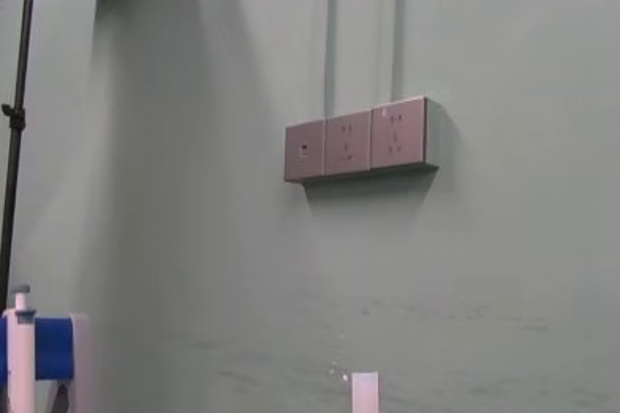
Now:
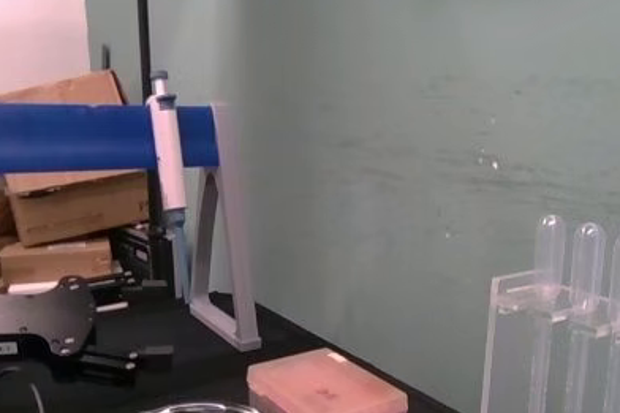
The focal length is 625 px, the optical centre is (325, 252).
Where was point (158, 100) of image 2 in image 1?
[17, 314]
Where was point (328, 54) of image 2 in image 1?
[192, 259]
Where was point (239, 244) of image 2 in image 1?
out of view
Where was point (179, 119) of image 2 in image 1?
[37, 333]
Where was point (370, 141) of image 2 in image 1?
[229, 345]
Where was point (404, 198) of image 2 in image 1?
[259, 403]
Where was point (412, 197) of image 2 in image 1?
[267, 402]
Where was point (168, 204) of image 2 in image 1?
out of view
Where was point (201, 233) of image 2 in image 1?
out of view
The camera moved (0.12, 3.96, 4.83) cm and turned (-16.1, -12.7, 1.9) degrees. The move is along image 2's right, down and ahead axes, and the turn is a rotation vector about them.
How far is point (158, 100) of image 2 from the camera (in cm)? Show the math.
Same point in image 1: (17, 314)
Lens distortion: small
With the camera's turn undone = (17, 314) rotated by (16.1, 12.7, -1.9) degrees = (172, 146)
Disparity in y = 146 - 100 = 46 px
Pixels from centre = 146 - 252 = -106 px
Depth = (focal length * move down - pixels from centre * move ahead) / disparity = (625 * 3.96 - (-106) * 4.83) / 46 = (2475 - (-511.98)) / 46 = 2986.98 / 46 = 64.9 cm
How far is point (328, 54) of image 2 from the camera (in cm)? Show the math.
Same point in image 1: (192, 259)
Lens distortion: small
With the camera's turn undone = (192, 259) rotated by (16.1, 12.7, -1.9) degrees = (328, 83)
Disparity in y = 83 - 54 = 29 px
Pixels from centre = 83 - 252 = -169 px
Depth = (focal length * move down - pixels from centre * move ahead) / disparity = (625 * 3.96 - (-169) * 4.83) / 29 = (2475 - (-816.27)) / 29 = 3291.27 / 29 = 113.5 cm
